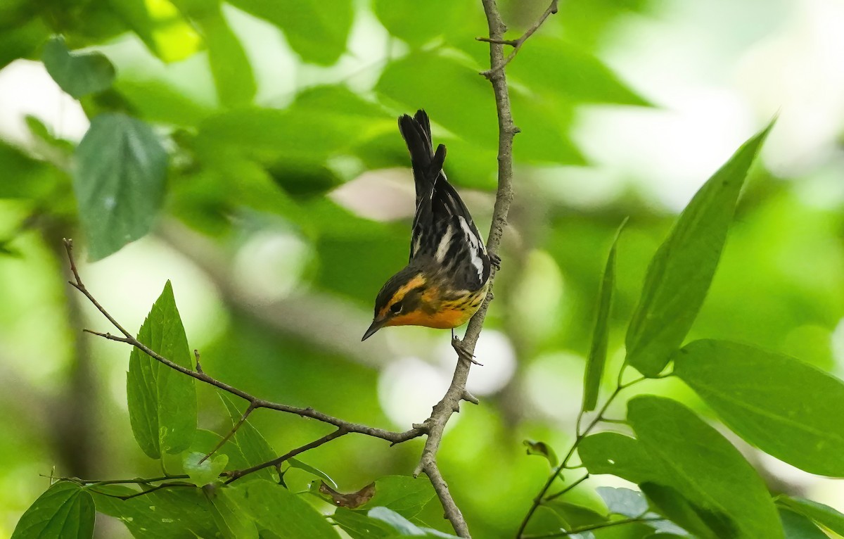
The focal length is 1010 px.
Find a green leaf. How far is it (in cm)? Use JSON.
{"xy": [687, 266], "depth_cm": 43.6}
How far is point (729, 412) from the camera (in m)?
0.441
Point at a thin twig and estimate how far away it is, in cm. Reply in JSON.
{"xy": [226, 386], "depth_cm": 49.1}
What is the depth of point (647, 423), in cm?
45.4
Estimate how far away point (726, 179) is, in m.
0.422
